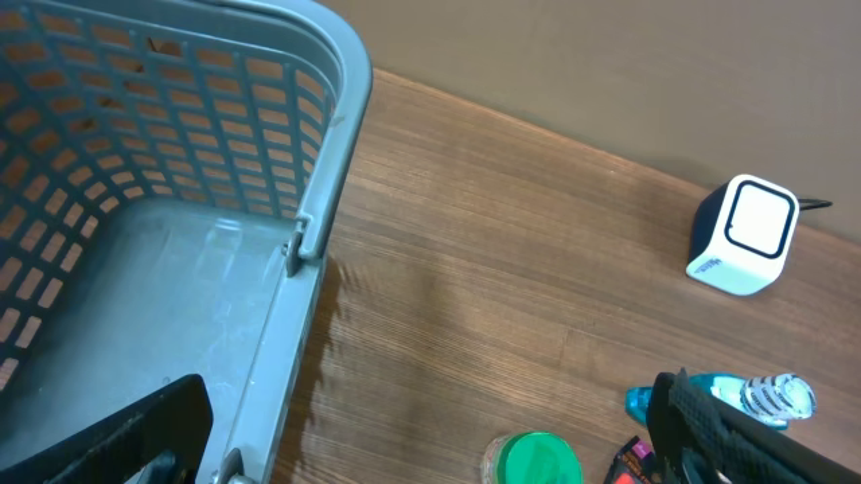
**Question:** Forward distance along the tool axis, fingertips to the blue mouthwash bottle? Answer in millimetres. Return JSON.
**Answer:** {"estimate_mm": 166}

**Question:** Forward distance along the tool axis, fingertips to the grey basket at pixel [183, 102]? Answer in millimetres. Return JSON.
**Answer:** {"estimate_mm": 292}

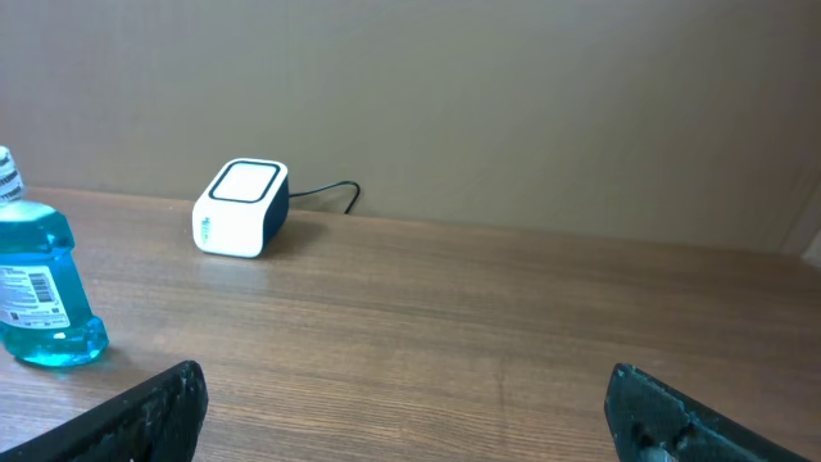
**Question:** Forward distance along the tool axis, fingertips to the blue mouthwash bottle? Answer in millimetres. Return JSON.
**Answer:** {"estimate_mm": 184}

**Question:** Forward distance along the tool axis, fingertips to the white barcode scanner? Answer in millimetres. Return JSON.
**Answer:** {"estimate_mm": 387}

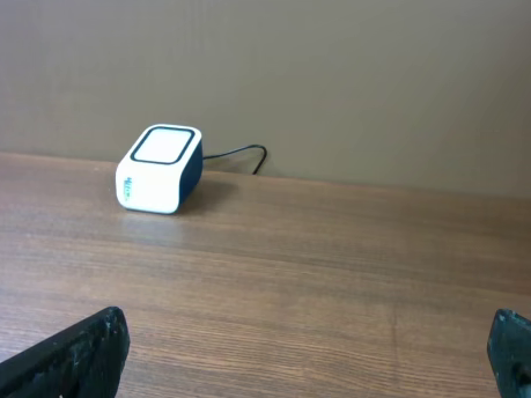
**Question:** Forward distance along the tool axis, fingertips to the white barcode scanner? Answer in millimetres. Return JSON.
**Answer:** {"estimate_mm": 387}

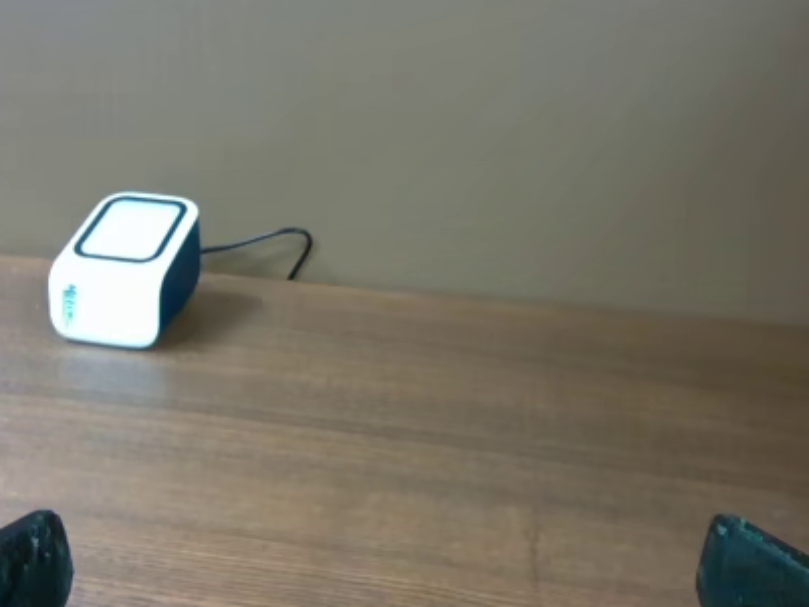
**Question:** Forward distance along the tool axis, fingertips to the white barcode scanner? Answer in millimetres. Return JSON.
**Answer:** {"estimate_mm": 388}

